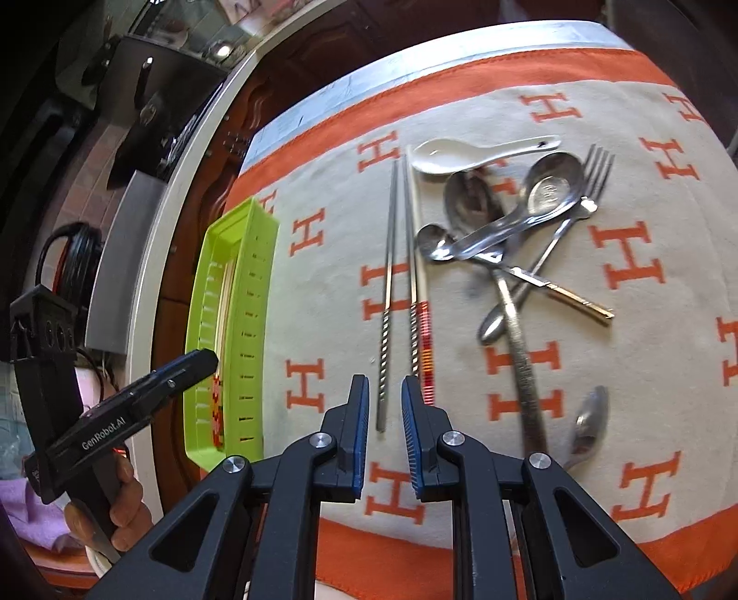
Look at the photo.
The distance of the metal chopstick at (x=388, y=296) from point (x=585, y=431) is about one hundred sixty-three millimetres.
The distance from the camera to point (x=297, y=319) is two hundred fifty-two millimetres.
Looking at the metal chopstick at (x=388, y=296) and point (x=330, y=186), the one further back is point (x=330, y=186).
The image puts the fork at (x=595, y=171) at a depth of one hundred thirty-nine millimetres.
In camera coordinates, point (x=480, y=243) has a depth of one hundred forty-eight millimetres.
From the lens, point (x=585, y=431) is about one hundred twenty-two millimetres away.
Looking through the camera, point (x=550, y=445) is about one hundred thirty-one millimetres away.
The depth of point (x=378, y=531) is one hundred seventy millimetres.
